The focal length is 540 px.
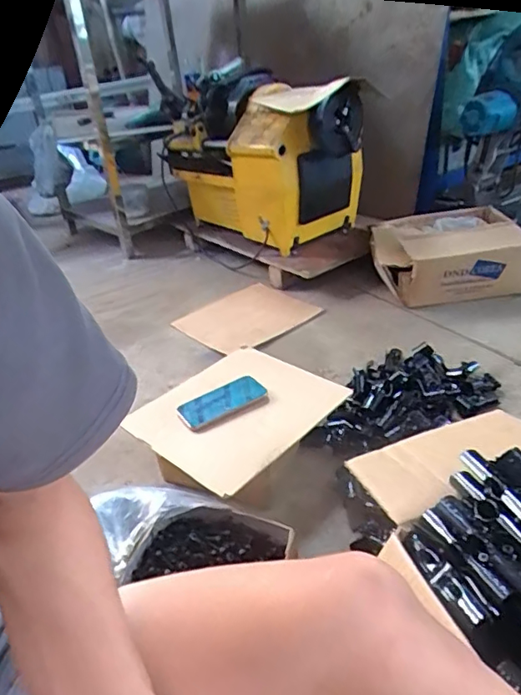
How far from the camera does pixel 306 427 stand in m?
0.835

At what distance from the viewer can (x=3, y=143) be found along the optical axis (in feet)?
7.036

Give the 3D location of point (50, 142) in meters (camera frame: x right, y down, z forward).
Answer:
(-0.822, -0.803, 2.104)

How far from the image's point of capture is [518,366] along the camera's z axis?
1.121 meters

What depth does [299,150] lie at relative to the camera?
1.432 m

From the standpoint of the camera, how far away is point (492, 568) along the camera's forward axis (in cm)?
54.6

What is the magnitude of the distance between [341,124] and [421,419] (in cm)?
91.2

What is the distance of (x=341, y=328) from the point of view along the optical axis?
1341 mm

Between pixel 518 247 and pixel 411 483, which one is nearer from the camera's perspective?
pixel 411 483

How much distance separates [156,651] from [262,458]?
0.403m

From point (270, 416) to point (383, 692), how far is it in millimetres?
522

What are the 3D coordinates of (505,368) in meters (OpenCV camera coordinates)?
(0.513, 0.045, 1.124)

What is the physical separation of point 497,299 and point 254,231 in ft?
2.330

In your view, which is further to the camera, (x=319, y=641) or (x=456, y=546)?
(x=456, y=546)

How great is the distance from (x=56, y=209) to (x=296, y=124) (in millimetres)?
1233

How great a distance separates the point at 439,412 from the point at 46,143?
1.868 metres

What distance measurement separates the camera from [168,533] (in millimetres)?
720

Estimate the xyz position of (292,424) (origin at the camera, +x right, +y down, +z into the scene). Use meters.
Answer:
(0.051, 0.122, 0.847)

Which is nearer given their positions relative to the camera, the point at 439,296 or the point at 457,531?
the point at 457,531

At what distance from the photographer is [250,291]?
1.643 m

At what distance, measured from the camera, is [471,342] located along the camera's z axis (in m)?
1.218

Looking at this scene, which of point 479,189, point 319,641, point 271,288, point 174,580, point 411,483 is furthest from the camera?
point 479,189

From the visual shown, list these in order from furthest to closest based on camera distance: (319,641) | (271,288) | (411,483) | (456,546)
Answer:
(271,288) → (411,483) → (456,546) → (319,641)
